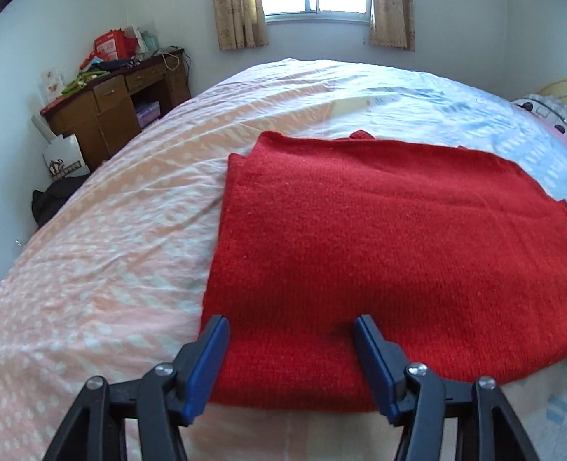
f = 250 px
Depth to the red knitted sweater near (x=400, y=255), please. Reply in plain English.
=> 13.6 cm, roughly.
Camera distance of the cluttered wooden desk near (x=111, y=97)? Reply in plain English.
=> The cluttered wooden desk near (x=111, y=97) sits about 109.2 cm away.
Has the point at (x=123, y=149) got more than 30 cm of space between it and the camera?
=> yes
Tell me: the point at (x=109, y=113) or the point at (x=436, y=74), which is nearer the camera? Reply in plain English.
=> I'd say the point at (x=109, y=113).
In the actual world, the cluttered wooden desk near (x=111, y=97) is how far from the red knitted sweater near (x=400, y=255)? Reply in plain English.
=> Straight line: 166.9 cm.
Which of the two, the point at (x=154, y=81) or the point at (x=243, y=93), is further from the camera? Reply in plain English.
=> That's the point at (x=154, y=81).
